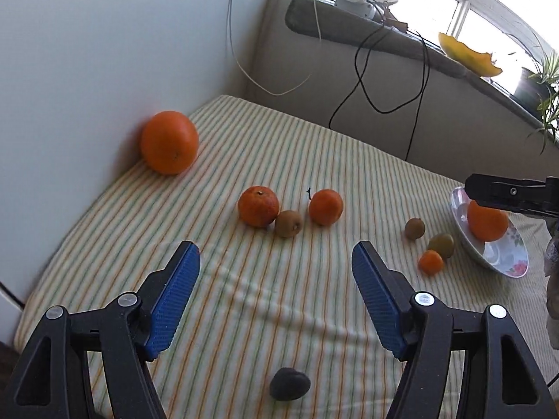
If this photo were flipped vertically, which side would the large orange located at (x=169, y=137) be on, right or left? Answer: Left
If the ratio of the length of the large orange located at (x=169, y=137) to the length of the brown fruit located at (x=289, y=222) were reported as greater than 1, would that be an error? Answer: No
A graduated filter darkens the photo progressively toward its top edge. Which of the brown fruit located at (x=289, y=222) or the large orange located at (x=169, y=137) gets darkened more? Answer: The large orange
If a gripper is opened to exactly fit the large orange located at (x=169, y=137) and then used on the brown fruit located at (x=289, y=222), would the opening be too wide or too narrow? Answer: Too wide
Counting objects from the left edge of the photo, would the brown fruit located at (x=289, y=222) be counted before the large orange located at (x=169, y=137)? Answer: No
